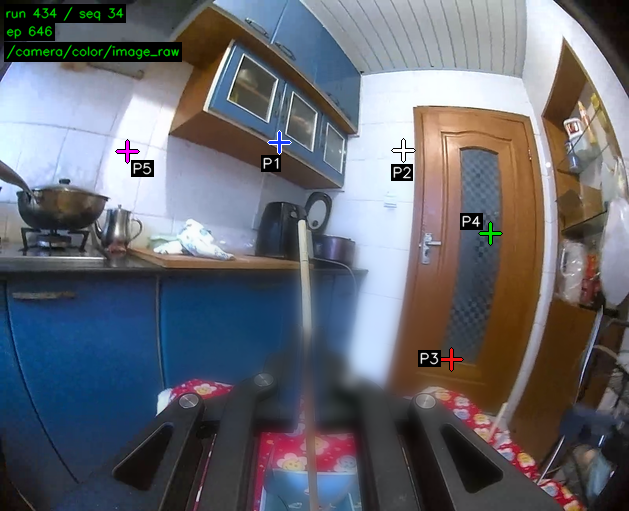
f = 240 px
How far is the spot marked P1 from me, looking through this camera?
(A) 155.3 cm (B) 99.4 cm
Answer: B
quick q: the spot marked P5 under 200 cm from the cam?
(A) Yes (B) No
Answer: A
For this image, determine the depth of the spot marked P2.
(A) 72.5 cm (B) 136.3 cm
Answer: B
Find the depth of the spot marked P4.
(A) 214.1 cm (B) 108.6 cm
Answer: B
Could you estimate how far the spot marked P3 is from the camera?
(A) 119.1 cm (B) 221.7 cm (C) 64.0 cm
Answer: A
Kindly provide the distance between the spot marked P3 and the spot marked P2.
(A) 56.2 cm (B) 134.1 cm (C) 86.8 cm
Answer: B
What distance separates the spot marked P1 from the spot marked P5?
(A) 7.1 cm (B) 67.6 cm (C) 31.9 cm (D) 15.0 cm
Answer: B
